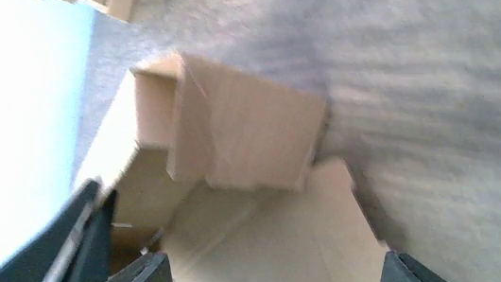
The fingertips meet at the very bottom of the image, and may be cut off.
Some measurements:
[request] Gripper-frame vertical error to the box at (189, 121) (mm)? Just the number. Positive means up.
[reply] 13
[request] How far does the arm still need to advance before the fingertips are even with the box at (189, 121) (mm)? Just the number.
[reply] 73
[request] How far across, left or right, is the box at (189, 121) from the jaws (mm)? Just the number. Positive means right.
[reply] -37
